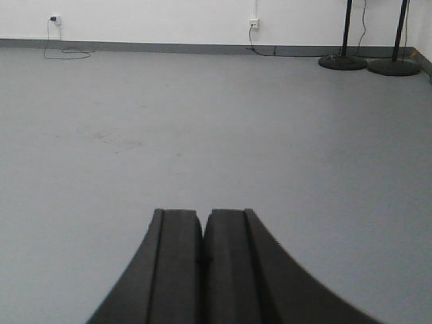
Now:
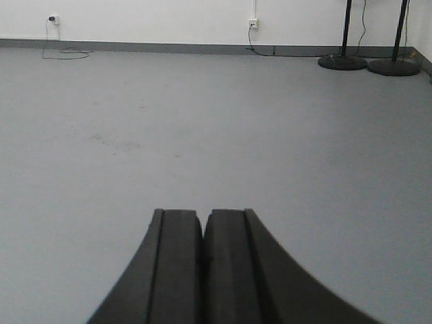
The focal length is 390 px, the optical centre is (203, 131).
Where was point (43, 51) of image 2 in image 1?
[44, 51]
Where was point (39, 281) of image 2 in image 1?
[41, 278]
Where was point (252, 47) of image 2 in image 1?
[252, 47]
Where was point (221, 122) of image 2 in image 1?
[221, 121]
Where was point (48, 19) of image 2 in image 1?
[50, 19]
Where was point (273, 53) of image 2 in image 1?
[274, 53]
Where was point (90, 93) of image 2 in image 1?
[91, 93]
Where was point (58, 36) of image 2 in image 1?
[60, 36]
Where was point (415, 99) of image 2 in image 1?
[415, 99]
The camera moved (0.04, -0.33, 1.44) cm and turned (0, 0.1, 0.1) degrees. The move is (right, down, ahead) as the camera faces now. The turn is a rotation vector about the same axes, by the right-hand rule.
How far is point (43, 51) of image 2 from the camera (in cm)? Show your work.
In image 1: (44, 51)
Lens distortion: small
Without the rotation = (44, 51) rotated by (0, -0.1, -0.1) degrees = (43, 51)
Shift in x = 43 - 43 = 0 px, too small to triangulate
Depth by eye ≈ 405.5 cm
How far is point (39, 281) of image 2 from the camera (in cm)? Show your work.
In image 1: (41, 278)
Lens distortion: small
Without the rotation = (41, 278) rotated by (0, -0.1, -0.1) degrees = (40, 278)
Shift in y = 278 - 281 = -3 px, too small to triangulate
Depth by eye ≈ 128.3 cm
